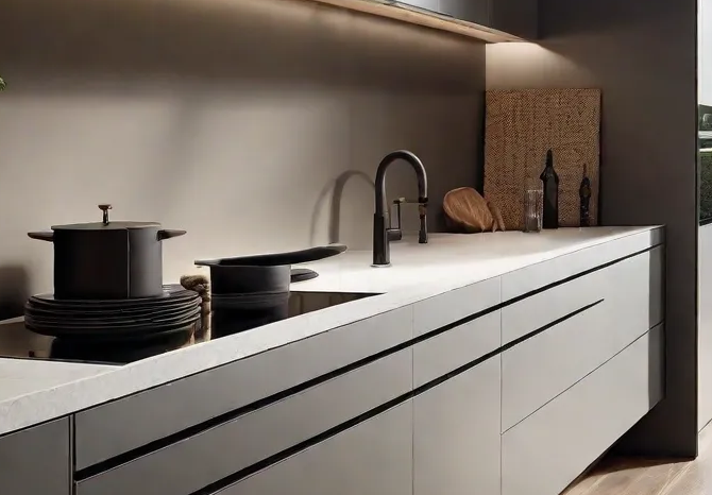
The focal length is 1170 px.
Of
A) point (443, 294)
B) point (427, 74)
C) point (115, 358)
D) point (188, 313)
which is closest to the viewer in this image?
point (115, 358)

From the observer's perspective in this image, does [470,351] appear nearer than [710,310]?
Yes

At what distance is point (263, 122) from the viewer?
10.6 feet

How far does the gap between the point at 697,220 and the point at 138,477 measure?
3.26m

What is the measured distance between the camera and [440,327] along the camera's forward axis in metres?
2.63

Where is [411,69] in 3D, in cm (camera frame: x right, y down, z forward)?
(20, -62, 410)

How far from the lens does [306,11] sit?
3404mm

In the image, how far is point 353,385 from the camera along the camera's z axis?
7.37 ft

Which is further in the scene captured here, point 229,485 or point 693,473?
point 693,473

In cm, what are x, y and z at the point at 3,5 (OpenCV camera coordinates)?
(-68, -47, 230)

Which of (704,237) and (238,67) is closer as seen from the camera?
(238,67)

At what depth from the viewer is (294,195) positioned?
3393mm

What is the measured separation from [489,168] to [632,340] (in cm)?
92

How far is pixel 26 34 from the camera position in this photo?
93.0 inches

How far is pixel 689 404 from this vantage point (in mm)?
4532

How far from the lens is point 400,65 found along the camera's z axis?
4016mm

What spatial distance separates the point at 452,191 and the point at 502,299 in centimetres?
143

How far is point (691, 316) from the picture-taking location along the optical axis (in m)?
4.54

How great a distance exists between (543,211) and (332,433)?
248 cm

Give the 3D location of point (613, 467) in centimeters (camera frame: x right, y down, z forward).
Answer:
(97, 83, 435)

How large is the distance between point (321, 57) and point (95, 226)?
5.10 ft

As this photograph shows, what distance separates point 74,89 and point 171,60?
1.25 feet

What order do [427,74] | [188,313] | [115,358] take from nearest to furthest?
[115,358] → [188,313] → [427,74]
